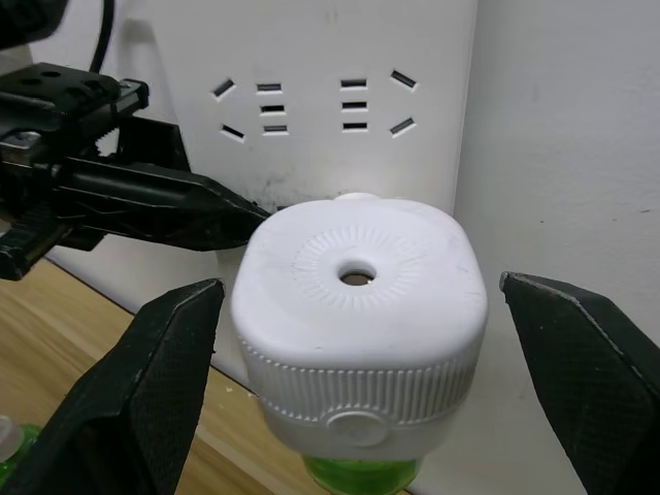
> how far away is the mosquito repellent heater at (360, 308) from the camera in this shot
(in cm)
I'd say 8.8 centimetres.
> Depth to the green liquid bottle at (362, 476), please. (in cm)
Estimated at 12.0 centimetres.
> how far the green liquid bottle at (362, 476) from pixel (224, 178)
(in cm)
Around 10.8 centimetres, point to point.
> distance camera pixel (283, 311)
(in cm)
The camera is 8.9 centimetres from pixel (283, 311).
